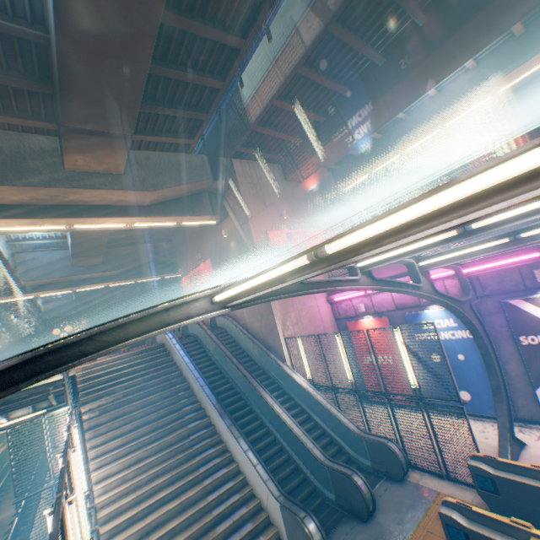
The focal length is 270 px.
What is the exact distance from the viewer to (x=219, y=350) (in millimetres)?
13914

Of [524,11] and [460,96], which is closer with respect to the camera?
[524,11]

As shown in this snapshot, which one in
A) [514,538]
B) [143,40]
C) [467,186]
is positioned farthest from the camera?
[143,40]

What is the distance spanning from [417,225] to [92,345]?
360cm

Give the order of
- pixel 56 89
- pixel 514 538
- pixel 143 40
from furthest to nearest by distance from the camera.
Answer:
pixel 56 89
pixel 143 40
pixel 514 538

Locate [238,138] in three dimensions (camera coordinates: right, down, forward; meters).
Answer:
(-1.69, -7.03, 14.46)

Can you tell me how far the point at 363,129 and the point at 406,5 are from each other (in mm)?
4772

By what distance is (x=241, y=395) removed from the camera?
1257cm

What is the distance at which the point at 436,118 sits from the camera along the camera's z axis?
48.4ft

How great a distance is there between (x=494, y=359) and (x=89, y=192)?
54.7 ft

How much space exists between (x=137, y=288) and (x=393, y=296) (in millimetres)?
41799

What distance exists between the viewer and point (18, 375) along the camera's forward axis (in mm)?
2781

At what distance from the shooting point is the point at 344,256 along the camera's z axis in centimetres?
241

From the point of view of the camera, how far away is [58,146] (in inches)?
422

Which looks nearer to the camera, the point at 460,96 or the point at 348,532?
the point at 348,532

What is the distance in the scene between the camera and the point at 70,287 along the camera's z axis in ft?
73.6

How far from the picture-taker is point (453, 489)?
7.94 metres

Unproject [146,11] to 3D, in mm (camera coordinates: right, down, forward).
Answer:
(-2870, -6005, 6270)

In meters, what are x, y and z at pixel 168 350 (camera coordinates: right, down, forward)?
(-5.44, 4.31, 14.45)

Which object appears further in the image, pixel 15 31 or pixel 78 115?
pixel 78 115

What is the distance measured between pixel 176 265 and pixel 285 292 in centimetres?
2497

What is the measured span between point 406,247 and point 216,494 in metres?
9.00

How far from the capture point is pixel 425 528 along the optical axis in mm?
6984
